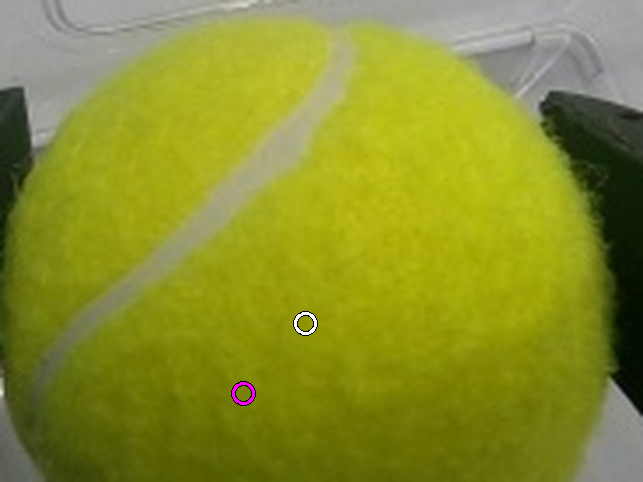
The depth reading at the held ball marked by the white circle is 71 mm.
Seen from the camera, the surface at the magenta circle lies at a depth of 70 mm.
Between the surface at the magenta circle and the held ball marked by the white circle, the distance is 9 mm.
